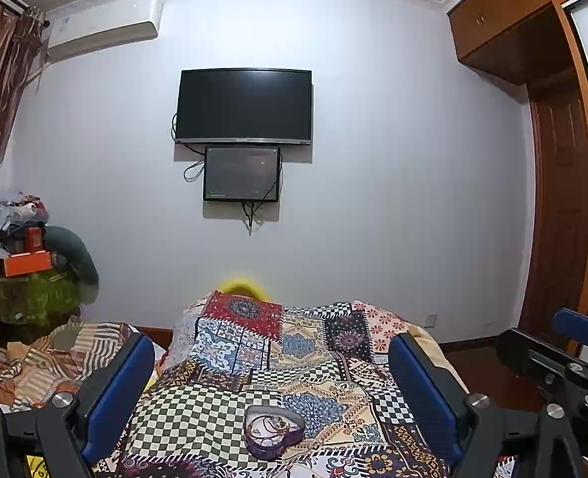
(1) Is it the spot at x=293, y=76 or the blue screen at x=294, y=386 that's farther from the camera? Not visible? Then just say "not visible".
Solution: not visible
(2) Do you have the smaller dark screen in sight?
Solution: Yep.
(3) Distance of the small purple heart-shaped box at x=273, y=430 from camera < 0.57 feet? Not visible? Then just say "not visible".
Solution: Nope.
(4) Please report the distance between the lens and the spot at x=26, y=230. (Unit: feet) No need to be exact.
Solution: 4 feet.
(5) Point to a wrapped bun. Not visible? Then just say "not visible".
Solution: not visible
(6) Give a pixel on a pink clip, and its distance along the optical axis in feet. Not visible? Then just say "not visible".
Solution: not visible
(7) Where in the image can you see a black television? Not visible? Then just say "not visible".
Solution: x=245, y=105
